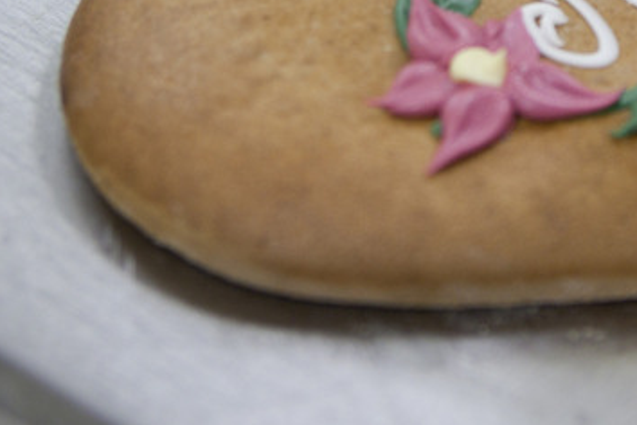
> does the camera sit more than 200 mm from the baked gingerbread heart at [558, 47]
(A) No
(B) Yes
B
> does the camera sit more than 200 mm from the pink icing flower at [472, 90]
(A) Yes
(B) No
A
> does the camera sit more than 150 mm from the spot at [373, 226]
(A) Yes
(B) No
A
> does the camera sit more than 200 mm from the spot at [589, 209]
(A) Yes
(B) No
A
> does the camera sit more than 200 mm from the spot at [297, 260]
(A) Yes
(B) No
A
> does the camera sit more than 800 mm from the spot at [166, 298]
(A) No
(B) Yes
A
